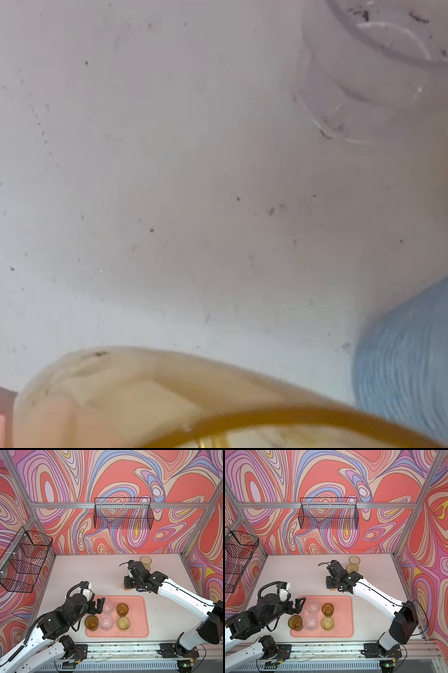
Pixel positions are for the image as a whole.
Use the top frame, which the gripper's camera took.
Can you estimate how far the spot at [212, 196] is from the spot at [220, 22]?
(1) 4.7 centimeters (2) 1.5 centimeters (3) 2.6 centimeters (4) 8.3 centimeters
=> 4
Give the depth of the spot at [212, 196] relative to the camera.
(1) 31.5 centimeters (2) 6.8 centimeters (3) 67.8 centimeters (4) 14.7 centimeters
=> 1
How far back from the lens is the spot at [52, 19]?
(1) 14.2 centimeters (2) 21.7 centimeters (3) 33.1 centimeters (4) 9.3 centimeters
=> 3
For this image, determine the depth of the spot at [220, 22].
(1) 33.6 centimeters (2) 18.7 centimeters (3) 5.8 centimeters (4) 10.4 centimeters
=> 1
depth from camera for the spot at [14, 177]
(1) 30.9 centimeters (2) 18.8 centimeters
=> 1
